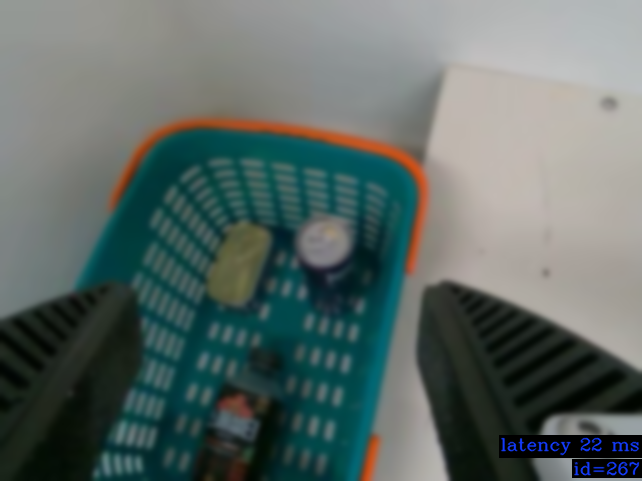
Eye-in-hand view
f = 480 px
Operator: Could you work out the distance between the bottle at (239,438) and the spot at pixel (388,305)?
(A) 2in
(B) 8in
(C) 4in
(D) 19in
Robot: (B)
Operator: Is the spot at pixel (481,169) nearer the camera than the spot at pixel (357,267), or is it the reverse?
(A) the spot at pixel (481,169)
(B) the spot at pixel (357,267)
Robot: (A)
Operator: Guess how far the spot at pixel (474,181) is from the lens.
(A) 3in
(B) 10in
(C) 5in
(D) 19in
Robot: (D)
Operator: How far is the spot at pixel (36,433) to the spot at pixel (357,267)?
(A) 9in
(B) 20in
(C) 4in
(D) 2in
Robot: (B)
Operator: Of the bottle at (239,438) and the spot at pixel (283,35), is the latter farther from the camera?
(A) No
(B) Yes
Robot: (B)
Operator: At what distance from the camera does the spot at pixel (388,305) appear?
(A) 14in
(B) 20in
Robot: (A)
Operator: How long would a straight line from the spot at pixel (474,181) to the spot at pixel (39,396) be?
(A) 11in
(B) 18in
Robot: (B)
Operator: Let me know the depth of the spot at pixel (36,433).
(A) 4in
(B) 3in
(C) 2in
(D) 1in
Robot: (B)
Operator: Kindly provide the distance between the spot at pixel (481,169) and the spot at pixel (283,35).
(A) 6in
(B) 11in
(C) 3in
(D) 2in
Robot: (B)
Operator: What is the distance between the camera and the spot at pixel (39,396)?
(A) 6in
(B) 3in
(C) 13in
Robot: (B)
